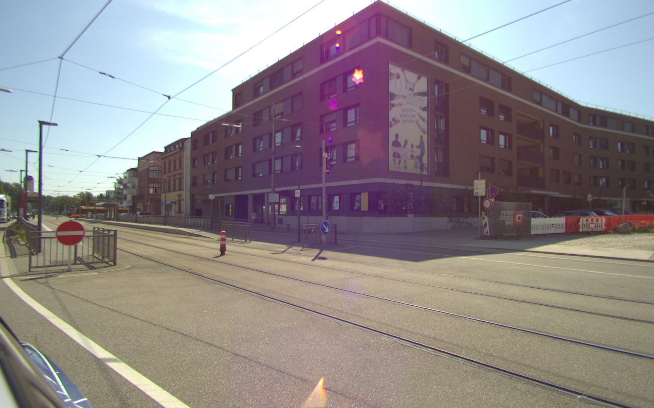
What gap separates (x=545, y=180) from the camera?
42.7 m

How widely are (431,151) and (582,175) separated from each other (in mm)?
35828

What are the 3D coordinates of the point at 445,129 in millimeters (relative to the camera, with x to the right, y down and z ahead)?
(11388, -6545, 31262)

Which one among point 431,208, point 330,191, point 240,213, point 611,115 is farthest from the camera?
point 611,115

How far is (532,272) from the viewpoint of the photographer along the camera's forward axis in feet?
27.9

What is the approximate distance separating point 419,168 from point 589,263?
18.8 metres

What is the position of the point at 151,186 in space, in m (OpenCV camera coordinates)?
(-36.85, -3.46, 73.27)

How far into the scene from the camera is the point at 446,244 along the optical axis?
17.5 meters

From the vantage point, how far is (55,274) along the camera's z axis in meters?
7.77

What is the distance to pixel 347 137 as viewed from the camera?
28.0 m

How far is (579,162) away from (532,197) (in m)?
16.9

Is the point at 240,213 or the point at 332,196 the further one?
the point at 240,213

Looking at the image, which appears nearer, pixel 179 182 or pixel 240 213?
pixel 240 213

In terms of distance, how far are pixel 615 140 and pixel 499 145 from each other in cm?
3226

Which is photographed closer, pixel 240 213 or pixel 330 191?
pixel 330 191

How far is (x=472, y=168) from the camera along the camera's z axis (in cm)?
3308

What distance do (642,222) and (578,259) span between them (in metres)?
16.8

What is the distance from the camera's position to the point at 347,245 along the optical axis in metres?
16.1

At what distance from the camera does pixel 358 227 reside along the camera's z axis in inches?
1001

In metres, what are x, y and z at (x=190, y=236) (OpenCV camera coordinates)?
(-8.62, 2.12, 22.29)

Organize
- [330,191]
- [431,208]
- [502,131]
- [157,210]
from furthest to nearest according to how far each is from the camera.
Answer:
1. [157,210]
2. [502,131]
3. [330,191]
4. [431,208]

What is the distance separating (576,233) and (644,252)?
30.4ft

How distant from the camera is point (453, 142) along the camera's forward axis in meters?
31.3
